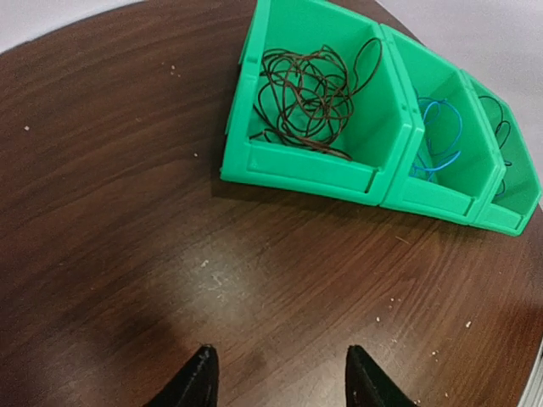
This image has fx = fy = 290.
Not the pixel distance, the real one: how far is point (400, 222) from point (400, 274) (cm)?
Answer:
Around 4.9 centimeters, point to point.
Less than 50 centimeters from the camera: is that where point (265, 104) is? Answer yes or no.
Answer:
Yes
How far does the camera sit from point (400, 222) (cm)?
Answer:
24.8 centimeters, roughly.
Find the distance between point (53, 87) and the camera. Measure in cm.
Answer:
It's about 18.5 centimeters away.
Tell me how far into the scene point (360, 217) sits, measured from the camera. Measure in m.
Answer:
I'd estimate 0.235 meters.
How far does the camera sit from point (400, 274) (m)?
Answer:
0.228 meters.
